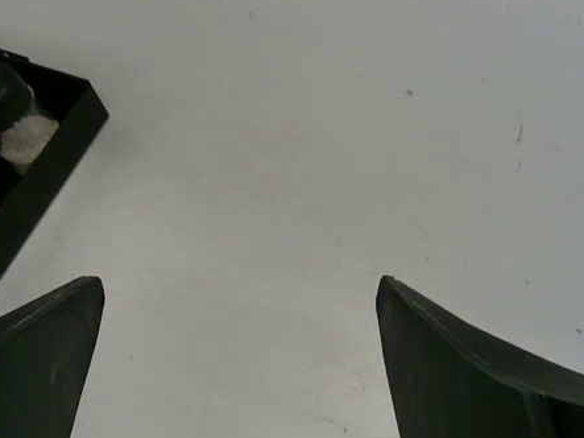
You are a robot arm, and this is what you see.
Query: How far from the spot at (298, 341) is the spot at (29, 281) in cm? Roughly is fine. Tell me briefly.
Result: Close to 26 centimeters.
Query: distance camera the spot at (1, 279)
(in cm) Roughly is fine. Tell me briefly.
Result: Roughly 47 centimeters.
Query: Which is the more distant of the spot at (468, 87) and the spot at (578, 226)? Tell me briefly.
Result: It's the spot at (468, 87).
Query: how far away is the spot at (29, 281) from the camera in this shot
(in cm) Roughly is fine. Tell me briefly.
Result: That's 47 centimeters.
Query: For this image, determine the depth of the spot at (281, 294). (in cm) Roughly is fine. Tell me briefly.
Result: Maybe 45 centimeters.
